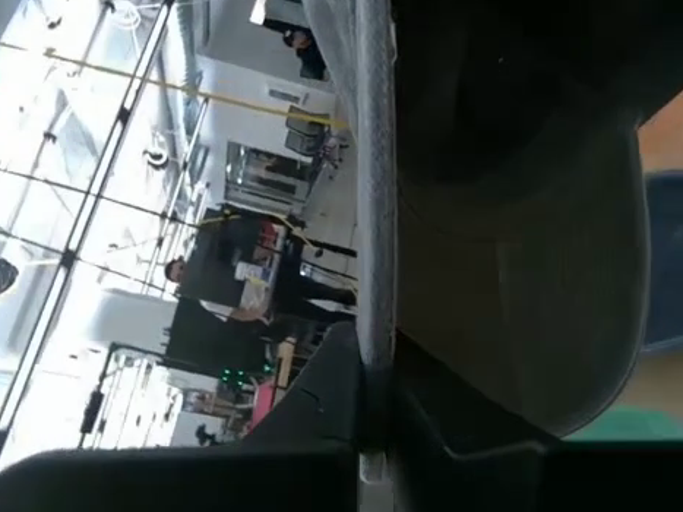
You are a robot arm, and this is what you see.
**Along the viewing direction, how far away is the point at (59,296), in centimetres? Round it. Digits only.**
332

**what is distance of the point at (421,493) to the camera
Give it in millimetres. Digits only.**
67

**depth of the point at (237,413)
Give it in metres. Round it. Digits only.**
2.85

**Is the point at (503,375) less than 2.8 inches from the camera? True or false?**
False

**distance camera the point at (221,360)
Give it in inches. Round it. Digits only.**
116

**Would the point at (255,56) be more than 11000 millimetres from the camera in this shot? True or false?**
False

